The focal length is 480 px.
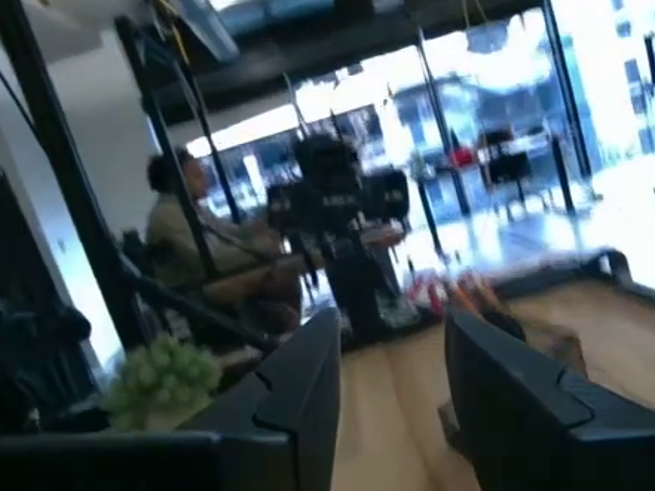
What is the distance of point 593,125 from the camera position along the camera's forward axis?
409.1 centimetres

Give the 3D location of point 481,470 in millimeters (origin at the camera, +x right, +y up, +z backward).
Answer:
(27, -40, -84)

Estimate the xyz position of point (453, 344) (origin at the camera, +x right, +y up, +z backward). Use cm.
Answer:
(2.6, -2.0, -9.8)

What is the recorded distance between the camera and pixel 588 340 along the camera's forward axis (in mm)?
593

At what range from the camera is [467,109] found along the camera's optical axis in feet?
14.05

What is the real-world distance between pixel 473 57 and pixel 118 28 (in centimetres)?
291.1

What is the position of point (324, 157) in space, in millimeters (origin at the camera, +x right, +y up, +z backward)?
(-3, 115, -641)

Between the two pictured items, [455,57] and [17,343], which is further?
[455,57]

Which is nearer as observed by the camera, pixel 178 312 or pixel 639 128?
pixel 178 312

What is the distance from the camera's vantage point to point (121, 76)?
390.7 cm

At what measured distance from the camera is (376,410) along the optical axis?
59.7cm

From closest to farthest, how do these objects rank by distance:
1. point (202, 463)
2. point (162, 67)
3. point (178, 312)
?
point (202, 463) → point (178, 312) → point (162, 67)

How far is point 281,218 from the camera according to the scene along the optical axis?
24.51 inches

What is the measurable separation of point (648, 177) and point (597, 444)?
484.4 cm

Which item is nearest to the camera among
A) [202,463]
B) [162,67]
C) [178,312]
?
[202,463]

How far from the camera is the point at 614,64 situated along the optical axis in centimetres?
393.4

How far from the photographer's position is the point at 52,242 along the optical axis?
3344 mm

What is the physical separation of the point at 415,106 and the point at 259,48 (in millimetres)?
1468

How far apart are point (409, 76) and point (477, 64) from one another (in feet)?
2.00

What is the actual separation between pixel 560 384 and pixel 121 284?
831mm

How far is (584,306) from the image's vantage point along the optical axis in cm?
69.2

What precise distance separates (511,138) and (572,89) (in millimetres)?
647

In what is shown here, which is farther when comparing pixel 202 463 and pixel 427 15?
pixel 427 15
